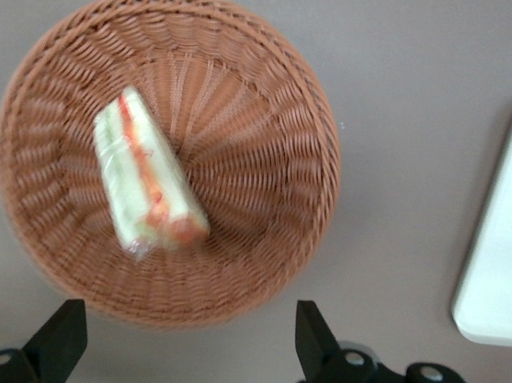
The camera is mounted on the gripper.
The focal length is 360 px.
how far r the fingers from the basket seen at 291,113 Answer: 20.6 centimeters
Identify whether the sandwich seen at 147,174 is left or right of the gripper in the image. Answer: left
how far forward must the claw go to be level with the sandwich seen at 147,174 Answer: 9.9 centimeters
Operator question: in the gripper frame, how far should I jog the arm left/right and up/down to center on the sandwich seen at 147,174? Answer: left: 3.9 centimeters and up: 4.8 centimeters
